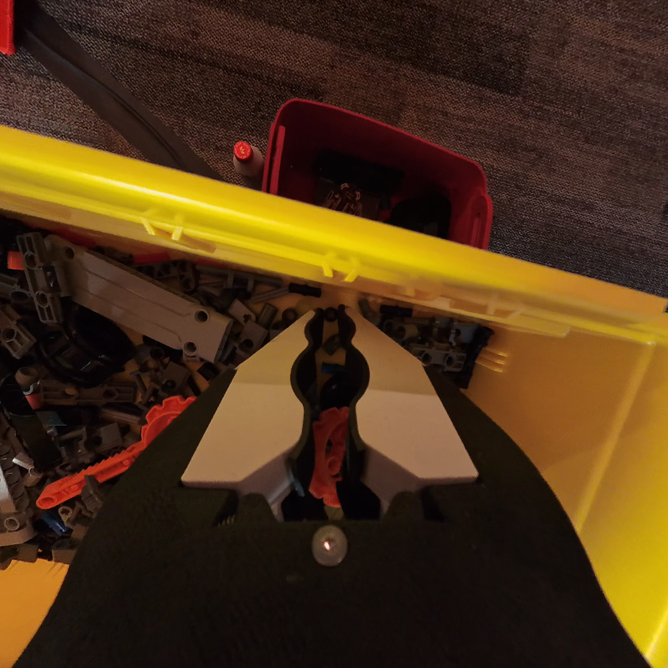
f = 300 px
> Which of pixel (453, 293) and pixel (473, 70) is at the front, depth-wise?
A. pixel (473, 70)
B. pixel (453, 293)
B
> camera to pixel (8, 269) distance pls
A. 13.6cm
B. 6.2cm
A
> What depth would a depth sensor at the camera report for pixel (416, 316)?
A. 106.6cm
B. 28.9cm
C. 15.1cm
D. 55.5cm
C
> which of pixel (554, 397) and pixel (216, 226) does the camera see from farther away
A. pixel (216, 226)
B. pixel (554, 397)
B
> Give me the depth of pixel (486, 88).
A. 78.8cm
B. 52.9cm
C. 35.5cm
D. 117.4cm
A
